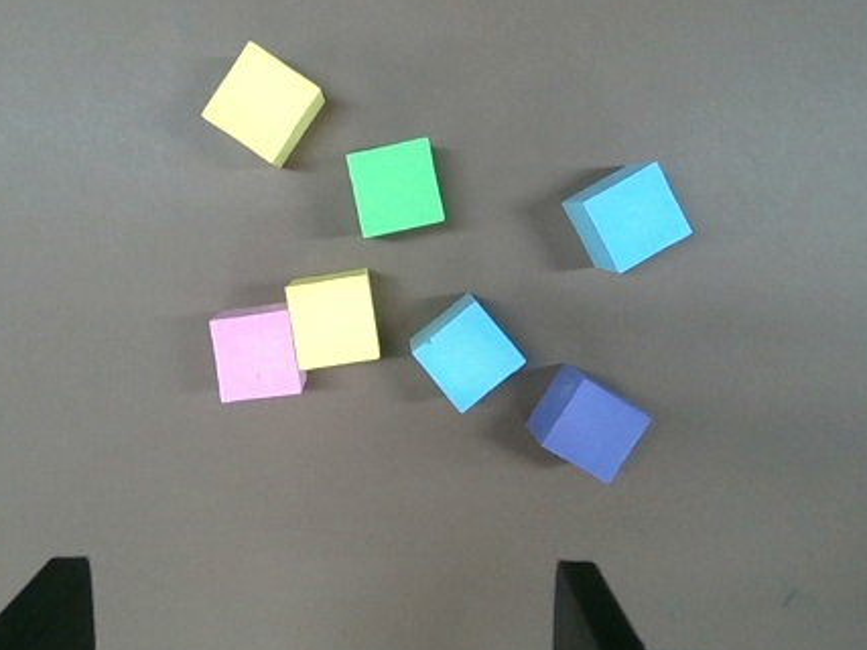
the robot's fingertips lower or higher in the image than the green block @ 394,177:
lower
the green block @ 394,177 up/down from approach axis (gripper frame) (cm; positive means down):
-12.0
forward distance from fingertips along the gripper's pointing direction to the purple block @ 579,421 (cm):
41.4
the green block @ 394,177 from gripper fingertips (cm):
42.6
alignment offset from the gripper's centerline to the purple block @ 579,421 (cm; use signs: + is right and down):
16.3, 5.7
